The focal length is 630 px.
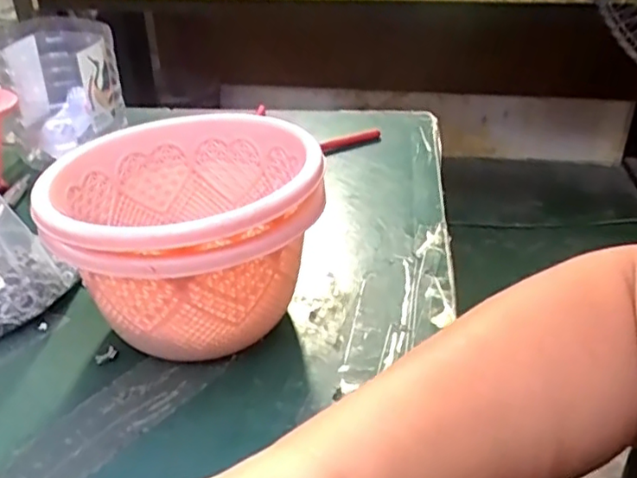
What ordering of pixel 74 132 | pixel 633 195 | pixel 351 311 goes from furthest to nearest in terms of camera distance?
pixel 633 195 > pixel 74 132 > pixel 351 311

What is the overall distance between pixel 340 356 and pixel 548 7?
1.074 m

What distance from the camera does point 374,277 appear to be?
0.417m

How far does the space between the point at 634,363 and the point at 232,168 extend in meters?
0.251

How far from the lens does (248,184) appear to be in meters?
0.402

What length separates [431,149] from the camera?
57.6cm

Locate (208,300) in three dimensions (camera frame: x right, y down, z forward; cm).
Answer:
(-5.4, 3.0, 30.7)

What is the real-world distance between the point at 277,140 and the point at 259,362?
13.0 centimetres

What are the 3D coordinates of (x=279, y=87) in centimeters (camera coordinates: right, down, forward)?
(-13.2, -51.5, 213.4)

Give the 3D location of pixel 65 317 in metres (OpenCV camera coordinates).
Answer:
(-0.155, 0.048, 0.386)

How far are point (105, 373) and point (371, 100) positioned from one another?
1.910 m

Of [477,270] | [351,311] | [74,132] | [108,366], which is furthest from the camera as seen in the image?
[477,270]

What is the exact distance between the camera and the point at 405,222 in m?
0.473

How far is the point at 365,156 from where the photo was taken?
0.574m

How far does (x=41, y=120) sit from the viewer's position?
545 millimetres

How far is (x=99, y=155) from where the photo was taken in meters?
0.369

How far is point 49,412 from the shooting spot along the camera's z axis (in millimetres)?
321

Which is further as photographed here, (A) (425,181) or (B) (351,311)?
(A) (425,181)

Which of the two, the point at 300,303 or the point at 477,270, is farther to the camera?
the point at 477,270

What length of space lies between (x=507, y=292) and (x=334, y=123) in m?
0.396

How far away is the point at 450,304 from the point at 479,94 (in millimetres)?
1786

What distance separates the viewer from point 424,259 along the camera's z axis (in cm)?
42.7

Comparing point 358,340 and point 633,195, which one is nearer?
point 358,340
